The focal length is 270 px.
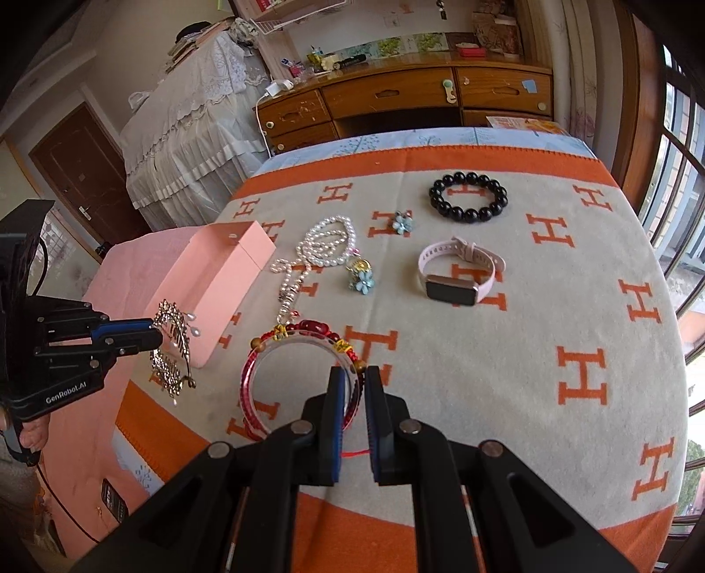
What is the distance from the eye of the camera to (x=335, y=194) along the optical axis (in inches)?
13.68

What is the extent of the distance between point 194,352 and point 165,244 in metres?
0.813

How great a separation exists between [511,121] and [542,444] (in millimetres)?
800

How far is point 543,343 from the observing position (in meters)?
0.165

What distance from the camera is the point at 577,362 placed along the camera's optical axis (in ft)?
0.478

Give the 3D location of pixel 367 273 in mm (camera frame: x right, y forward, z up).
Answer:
(13, 238, 27)

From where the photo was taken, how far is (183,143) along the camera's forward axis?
1030 millimetres

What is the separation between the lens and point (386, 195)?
0.313 metres

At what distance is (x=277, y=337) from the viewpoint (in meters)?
0.131

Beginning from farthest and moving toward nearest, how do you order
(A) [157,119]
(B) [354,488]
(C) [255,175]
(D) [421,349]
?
1. (A) [157,119]
2. (C) [255,175]
3. (D) [421,349]
4. (B) [354,488]

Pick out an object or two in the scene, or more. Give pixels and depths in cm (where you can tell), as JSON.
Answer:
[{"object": "pink smartwatch", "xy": [461, 275]}, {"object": "pearl necklace", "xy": [324, 247]}, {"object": "orange-and-cream blanket", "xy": [507, 375], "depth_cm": 16.3}, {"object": "blue flower charm", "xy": [359, 275], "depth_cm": 23.5}, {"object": "black bead bracelet", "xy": [468, 197]}, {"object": "red corded bangle", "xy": [291, 340]}]

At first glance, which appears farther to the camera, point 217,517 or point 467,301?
point 467,301

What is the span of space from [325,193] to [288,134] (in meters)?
0.885

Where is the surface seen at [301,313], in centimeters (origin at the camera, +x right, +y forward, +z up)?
(-4.9, 25.2, -0.9)

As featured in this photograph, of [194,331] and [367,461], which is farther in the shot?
[194,331]

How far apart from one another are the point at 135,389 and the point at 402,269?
393 millimetres

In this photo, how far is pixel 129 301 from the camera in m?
0.721

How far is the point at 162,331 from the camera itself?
0.586 feet
